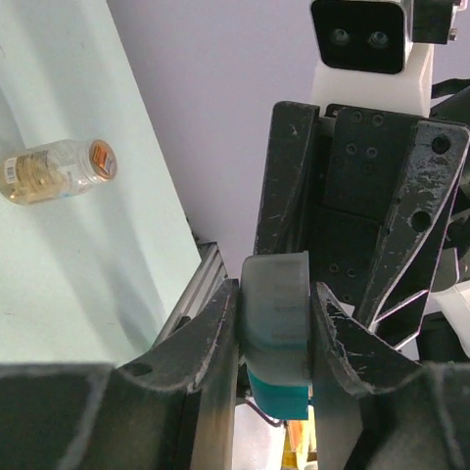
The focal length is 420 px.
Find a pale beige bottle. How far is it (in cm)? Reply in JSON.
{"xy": [53, 171], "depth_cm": 36.1}
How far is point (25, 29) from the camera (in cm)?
43.4
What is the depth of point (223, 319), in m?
0.10
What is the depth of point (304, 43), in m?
0.65
